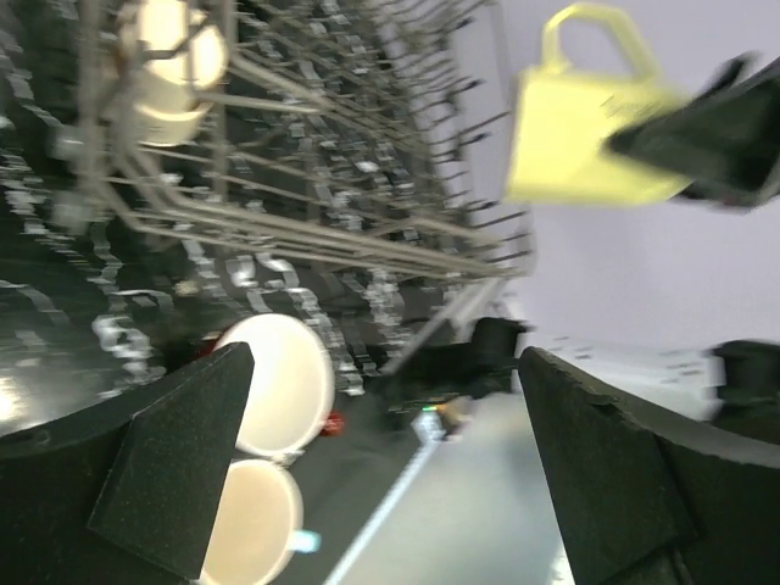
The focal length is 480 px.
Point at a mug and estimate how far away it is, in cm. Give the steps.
Position in the image: (294, 383)
Endpoints: (264, 314), (294, 452)
Size in pixels = sqrt((294 - 264)**2 + (452 - 314)**2) = 141 px
Physical size ~ 11.2 cm
Distance = focal length * physical size / size in pixels = 480 * 11.2 / 141 = 38.1 cm
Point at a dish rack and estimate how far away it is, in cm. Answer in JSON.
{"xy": [378, 195], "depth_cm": 63.9}
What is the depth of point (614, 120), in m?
0.269
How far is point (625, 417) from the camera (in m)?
0.088
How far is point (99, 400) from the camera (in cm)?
35.3
